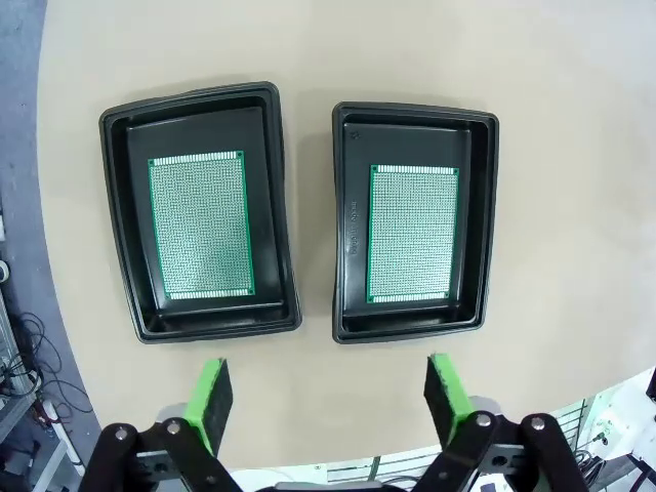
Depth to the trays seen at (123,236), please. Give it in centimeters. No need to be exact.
about 25 cm
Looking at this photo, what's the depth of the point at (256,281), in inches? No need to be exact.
about 12 in
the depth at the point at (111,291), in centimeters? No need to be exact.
about 29 cm
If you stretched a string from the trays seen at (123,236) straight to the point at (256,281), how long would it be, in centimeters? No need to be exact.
about 12 cm
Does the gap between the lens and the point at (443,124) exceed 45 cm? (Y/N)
N
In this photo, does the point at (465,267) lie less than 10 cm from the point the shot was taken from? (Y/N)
N
